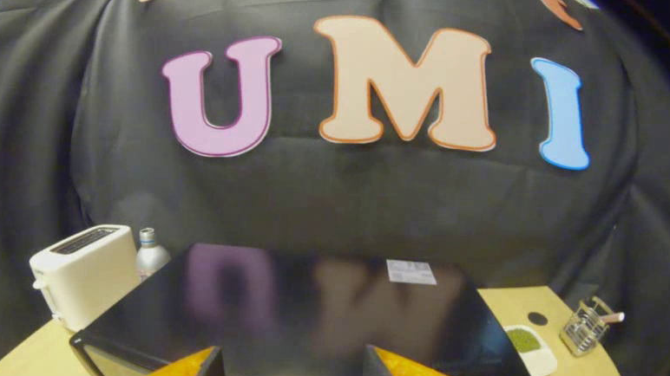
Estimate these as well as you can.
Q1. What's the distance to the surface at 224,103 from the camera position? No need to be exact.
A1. 23 inches.

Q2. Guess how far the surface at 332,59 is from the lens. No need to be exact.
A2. 21 inches.

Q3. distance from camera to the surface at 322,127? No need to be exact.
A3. 23 inches.

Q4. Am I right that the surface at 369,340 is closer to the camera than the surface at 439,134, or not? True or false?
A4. True.

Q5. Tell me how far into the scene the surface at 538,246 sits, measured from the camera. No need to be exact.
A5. 22 inches.

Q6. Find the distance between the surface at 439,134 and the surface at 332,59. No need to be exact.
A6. 11 inches.

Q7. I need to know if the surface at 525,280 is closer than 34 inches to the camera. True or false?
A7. True.

